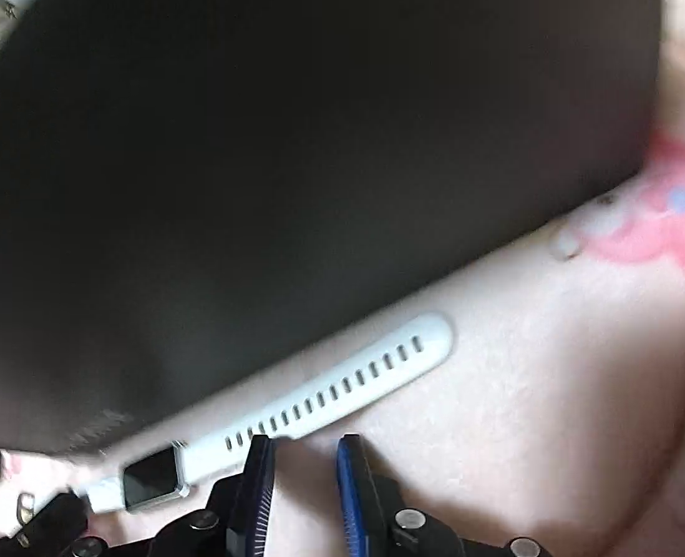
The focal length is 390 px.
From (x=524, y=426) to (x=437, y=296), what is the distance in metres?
0.053

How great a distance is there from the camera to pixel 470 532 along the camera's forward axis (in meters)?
0.093

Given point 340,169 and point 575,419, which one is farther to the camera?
point 575,419

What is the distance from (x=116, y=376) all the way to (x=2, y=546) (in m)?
0.139

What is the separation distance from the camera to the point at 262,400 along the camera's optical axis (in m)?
0.139

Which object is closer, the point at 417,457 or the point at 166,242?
the point at 166,242

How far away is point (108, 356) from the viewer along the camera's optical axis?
96mm

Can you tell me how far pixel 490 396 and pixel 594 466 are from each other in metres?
0.041

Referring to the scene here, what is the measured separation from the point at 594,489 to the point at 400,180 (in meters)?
0.102

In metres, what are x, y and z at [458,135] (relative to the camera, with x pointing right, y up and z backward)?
(0.024, 0.030, -0.074)

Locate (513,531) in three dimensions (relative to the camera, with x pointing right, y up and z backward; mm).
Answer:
(54, -72, -88)

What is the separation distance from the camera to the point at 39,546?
11.3cm

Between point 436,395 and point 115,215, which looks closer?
point 115,215

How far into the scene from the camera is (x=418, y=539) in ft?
0.217

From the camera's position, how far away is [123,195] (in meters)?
0.057

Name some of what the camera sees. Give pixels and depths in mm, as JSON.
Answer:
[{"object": "watch", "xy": [310, 398], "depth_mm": 131}]

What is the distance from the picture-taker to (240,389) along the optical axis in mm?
146

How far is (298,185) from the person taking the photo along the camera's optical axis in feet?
0.238
